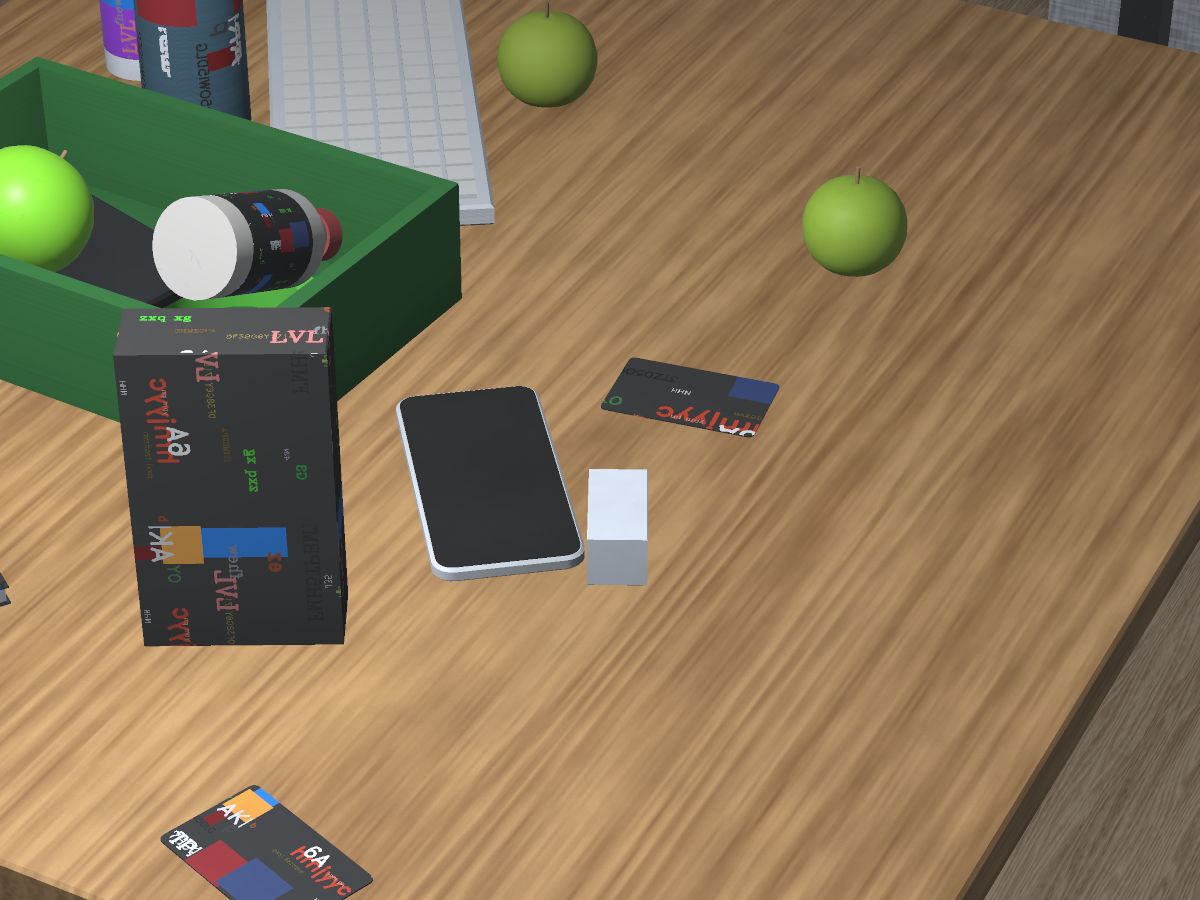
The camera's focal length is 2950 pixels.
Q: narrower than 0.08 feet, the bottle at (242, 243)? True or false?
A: False.
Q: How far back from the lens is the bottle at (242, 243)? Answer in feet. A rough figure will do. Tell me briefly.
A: 5 feet from the camera.
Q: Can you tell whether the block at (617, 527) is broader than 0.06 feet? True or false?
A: True.
